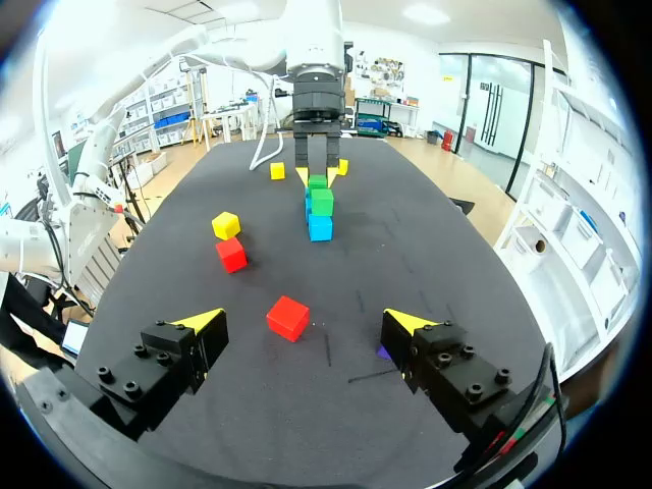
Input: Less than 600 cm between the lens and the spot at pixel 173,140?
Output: Yep
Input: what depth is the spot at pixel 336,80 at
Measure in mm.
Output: 269 mm
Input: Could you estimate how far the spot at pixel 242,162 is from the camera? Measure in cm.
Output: 56.7 cm
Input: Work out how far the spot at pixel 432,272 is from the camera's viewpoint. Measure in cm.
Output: 27.1 cm
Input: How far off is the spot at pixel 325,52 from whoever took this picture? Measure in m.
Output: 0.233 m
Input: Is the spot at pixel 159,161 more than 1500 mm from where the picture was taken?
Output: Yep
